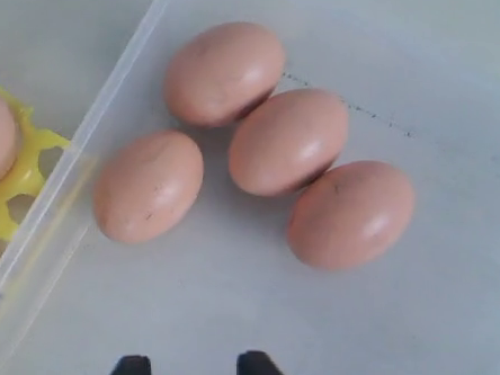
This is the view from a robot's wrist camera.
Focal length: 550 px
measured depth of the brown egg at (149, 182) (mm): 238
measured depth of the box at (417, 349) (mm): 264
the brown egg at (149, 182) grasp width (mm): 57
